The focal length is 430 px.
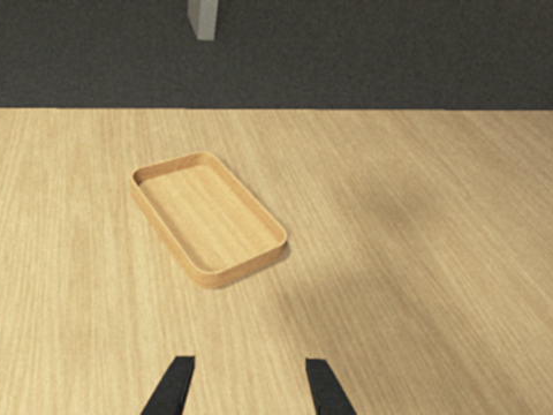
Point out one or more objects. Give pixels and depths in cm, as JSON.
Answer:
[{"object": "tray", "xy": [206, 218], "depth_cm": 41.2}]

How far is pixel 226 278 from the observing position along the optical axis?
0.361 m

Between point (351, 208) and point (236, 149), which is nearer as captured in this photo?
point (351, 208)

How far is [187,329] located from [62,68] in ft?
6.000

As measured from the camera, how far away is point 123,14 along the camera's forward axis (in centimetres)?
232.6

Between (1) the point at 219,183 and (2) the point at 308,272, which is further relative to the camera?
(1) the point at 219,183

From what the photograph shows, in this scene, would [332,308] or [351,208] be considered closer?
[332,308]

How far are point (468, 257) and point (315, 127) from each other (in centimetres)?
24.6

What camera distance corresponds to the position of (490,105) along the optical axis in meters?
2.358

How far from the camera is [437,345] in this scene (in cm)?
36.8

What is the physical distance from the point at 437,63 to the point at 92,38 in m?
1.939

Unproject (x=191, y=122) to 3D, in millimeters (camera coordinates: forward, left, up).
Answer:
(531, 105, 105)

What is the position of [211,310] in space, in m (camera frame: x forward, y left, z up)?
(0.343, 0.052, -0.083)

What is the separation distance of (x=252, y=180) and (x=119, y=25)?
2.118 m

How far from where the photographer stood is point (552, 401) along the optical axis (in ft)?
1.158

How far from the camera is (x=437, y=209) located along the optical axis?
1.653 ft

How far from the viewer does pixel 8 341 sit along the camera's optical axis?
0.288 meters

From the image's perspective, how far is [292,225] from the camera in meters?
0.435
